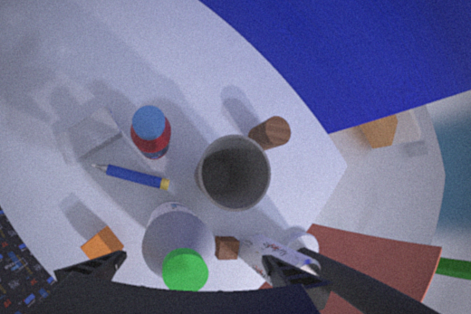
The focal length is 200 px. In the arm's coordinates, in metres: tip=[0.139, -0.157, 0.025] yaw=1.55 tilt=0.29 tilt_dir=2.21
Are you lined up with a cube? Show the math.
Cube: at (226, 247)
Going straight down, the gripper lands at: (184, 240)
Gap right in the image ≈ 0.066 m
Gap up in the image ≈ -0.037 m
Image right, in the arm's axes = (cos(yaw), sin(yaw)) = (cos(1.55), sin(1.55)) = (0.021, 1.000)
Image up, in the arm's axes = (-sin(yaw), cos(yaw)) = (-1.000, 0.021)
Move = gap right × image right + gap up × image up = 0.066 × (0.021, 1.000) + (-0.037) × (-1.000, 0.021) = (0.038, 0.065) m
New position = tip + move = (0.139, -0.157) + (0.038, 0.065) = (0.177, -0.092) m
Distance to move = √(0.038² + 0.065²) = 0.075 m
Lined up (within 0.02 m)? 0.075 ≥ 0.02, so no
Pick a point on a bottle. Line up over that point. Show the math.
Bottle: at (174, 236)
Going straight down, the gripper lands at: (184, 240)
Gap right in the image ≈ -0.012 m
Gap up in the image ≈ 0.015 m
Image right, in the arm's axes = (cos(yaw), sin(yaw)) = (cos(1.55), sin(1.55)) = (0.021, 1.000)
Image up, in the arm's axes = (-sin(yaw), cos(yaw)) = (-1.000, 0.021)
Move = gap right × image right + gap up × image up = -0.012 × (0.021, 1.000) + 0.015 × (-1.000, 0.021) = (-0.015, -0.012) m
New position = tip + move = (0.139, -0.157) + (-0.015, -0.012) = (0.124, -0.169) m
Distance to move = √((-0.015)² + (-0.012)²) = 0.019 m
Lined up already (within 0.02 m)? 0.019 < 0.02, so yes
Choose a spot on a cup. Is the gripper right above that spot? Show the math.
Cup: at (234, 173)
Going straight down, the gripper lands at: (184, 240)
Gap right in the image ≈ 0.079 m
Gap up in the image ≈ 0.069 m
Image right, in the arm's axes = (cos(yaw), sin(yaw)) = (cos(1.55), sin(1.55)) = (0.021, 1.000)
Image up, in the arm's axes = (-sin(yaw), cos(yaw)) = (-1.000, 0.021)
Move = gap right × image right + gap up × image up = 0.079 × (0.021, 1.000) + 0.069 × (-1.000, 0.021) = (-0.067, 0.080) m
New position = tip + move = (0.139, -0.157) + (-0.067, 0.080) = (0.072, -0.077) m
Distance to move = √((-0.067)² + 0.080²) = 0.104 m
Lined up (within 0.02 m)? 0.104 ≥ 0.02, so no
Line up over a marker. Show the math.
Marker: at (134, 176)
Going straight down, the gripper lands at: (184, 240)
Gap right in the image ≈ -0.059 m
Gap up in the image ≈ 0.063 m
Image right, in the arm's axes = (cos(yaw), sin(yaw)) = (cos(1.55), sin(1.55)) = (0.021, 1.000)
Image up, in the arm's axes = (-sin(yaw), cos(yaw)) = (-1.000, 0.021)
Move = gap right × image right + gap up × image up = -0.059 × (0.021, 1.000) + 0.063 × (-1.000, 0.021) = (-0.064, -0.058) m
New position = tip + move = (0.139, -0.157) + (-0.064, -0.058) = (0.075, -0.215) m
Distance to move = √((-0.064)² + (-0.058)²) = 0.086 m
Lined up already (within 0.02 m)? 0.086 ≥ 0.02, so no
